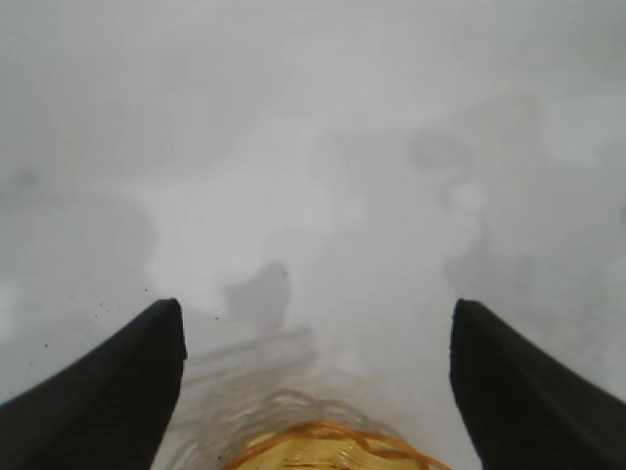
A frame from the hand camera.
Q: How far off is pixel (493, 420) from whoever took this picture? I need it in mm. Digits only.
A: 100
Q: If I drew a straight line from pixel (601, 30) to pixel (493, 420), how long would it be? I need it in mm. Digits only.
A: 356
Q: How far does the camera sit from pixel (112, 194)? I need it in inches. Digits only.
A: 10
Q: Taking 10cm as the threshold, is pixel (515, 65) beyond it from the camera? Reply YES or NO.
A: YES
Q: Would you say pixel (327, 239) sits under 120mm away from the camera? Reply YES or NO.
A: NO
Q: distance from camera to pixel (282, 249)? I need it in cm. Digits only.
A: 27
